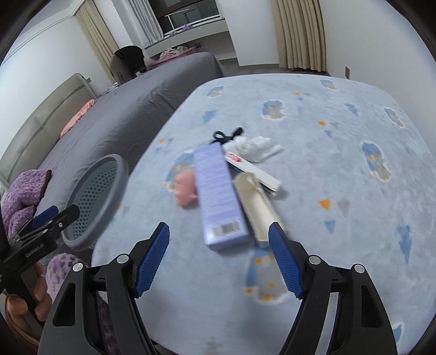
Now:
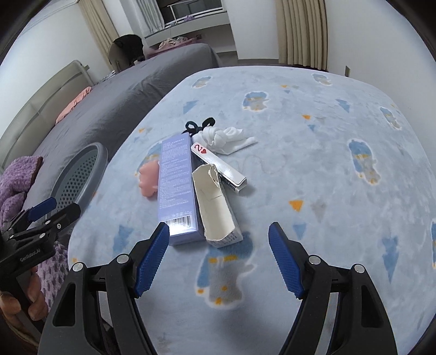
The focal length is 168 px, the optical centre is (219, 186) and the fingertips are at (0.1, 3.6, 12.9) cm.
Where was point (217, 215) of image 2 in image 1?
[259, 219]
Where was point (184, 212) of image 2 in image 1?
[232, 218]
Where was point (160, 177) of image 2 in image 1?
[199, 186]
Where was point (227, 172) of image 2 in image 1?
[263, 178]
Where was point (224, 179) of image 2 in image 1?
[262, 185]
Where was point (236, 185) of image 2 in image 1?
[273, 190]
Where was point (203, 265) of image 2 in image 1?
[249, 266]
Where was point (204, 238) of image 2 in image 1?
[252, 241]
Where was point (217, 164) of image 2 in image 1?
[253, 171]
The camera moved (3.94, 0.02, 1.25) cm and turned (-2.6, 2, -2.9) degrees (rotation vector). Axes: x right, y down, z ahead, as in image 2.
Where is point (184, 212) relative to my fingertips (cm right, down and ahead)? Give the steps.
Same point in image 1: (232, 218)
Lens distortion: small
Without the rotation = (232, 218) rotated by (2.6, -2, 2.9) degrees = (225, 211)
Parallax in x = 225 - 184 = 41 px
Pixels from centre = 225 - 219 = 6 px
Depth = (focal length × move right - pixels from centre × move ahead) / parallax = (168 × 3.94 - 6 × 1.25) / 41 = (661.92 - 7.5) / 41 = 654.42 / 41 = 16.0 cm
Right of the camera = (x - centre x) × depth / focal length = (184 - 219) × 16.0 / 168 = -3.3 cm
Down from the camera = (y - centre y) × depth / focal length = (212 - 186) × 16.0 / 168 = 2.5 cm
Offset = (right, down, depth) - fingertips = (-3.3, 2.5, 16.0) - (0.1, 3.6, 12.9) = (-3.4, -1.1, 3.1) cm
Would closing now pinch that exact spot? no
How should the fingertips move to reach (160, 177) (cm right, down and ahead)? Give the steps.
Same point in image 1: (199, 186)
Lens distortion: too large to triangulate
Depth by eye ≈ 19.4 cm
Right of the camera ≈ -7.1 cm
Down from the camera ≈ -1.0 cm
Offset = (right, down, depth) - fingertips = (-7.1, -1.0, 19.4) - (0.1, 3.6, 12.9) = (-7.2, -4.6, 6.5) cm
Would closing now pinch that exact spot? no
